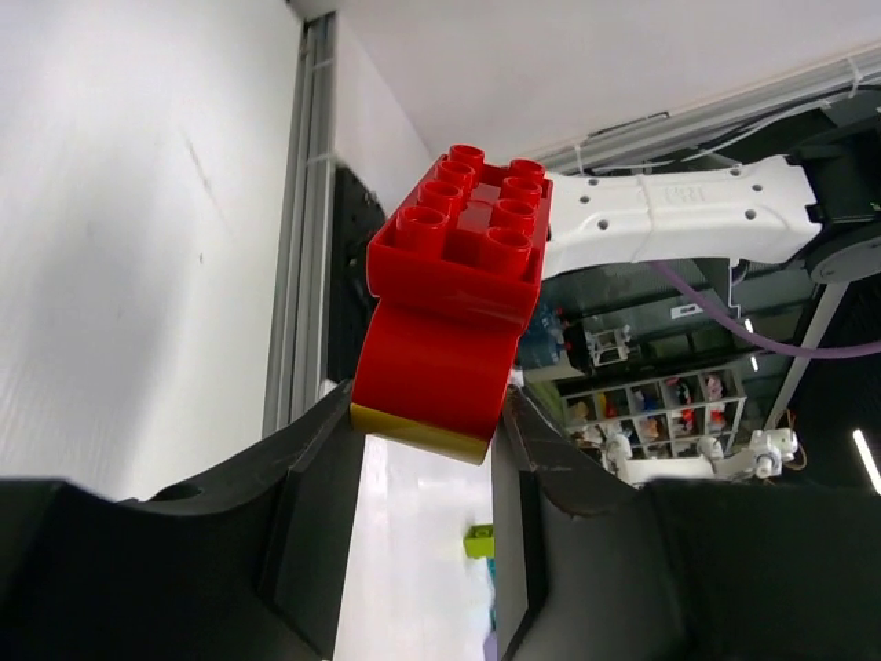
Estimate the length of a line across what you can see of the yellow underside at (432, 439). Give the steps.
True span ≈ 3.0 cm
Edges: (351, 416), (485, 454)
Apparent span = √((485 - 351)² + (454 - 416)²) = 139 px
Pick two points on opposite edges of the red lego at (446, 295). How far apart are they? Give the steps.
True span ≈ 3.3 cm
Edges: (368, 273), (528, 318)
Apparent span = √((528 - 368)² + (318 - 273)²) = 166 px
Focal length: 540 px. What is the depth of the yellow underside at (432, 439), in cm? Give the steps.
Distance = focal length · true span / apparent span = 540 · 3.0 / 139 = 11.7 cm
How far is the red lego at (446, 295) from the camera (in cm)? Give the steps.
Distance = focal length · true span / apparent span = 540 · 3.3 / 166 = 10.7 cm
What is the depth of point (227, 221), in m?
0.317
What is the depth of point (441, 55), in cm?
58.0
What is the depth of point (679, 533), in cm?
3.3
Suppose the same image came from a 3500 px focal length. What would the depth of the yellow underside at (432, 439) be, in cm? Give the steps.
Distance = focal length · true span / apparent span = 3500 · 3.0 / 139 = 75.5 cm
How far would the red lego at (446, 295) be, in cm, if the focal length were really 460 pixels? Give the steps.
Distance = focal length · true span / apparent span = 460 · 3.3 / 166 = 9.1 cm
